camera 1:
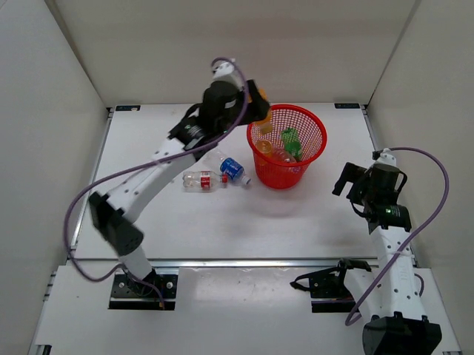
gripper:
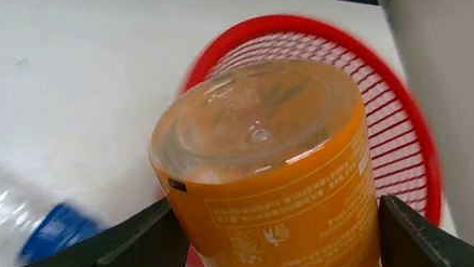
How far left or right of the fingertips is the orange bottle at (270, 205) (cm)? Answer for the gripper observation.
left by 0.1
